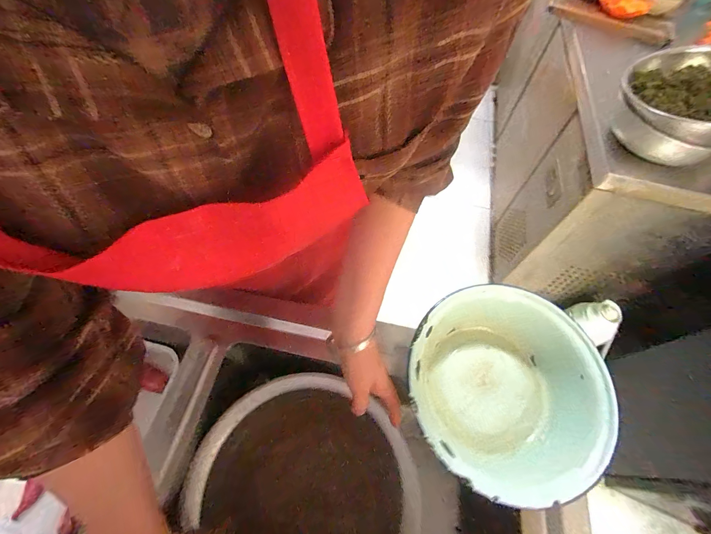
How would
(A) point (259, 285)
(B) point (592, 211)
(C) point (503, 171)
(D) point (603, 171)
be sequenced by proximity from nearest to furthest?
(A) point (259, 285)
(D) point (603, 171)
(B) point (592, 211)
(C) point (503, 171)

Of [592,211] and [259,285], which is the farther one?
[592,211]

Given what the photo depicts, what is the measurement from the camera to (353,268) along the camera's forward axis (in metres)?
0.354

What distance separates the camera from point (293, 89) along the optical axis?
5.65 inches

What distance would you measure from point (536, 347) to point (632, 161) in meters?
0.608

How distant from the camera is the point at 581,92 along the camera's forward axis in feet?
2.962

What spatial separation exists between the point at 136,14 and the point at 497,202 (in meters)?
1.665

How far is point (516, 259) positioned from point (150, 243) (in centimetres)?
122.1

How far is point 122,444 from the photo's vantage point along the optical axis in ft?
0.878

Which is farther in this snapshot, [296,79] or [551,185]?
[551,185]

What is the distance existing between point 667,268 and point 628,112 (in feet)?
1.552

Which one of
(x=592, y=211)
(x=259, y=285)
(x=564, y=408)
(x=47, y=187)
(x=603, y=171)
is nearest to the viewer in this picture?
(x=47, y=187)

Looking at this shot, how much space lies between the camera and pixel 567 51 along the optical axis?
1032 mm

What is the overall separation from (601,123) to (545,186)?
0.249 m

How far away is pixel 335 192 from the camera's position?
0.217 metres

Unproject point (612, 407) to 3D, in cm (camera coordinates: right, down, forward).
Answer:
(28.7, 15.7, 34.6)

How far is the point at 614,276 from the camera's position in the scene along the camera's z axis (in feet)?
3.257

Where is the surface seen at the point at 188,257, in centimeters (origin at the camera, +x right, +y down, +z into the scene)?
(-10.7, -0.6, 19.9)

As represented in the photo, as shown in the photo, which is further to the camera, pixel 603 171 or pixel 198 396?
pixel 603 171

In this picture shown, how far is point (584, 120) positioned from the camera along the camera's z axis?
33.35 inches

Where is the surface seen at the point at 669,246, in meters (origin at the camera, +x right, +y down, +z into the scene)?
(0.855, -0.056, 0.843)

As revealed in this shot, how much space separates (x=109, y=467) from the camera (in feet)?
0.848
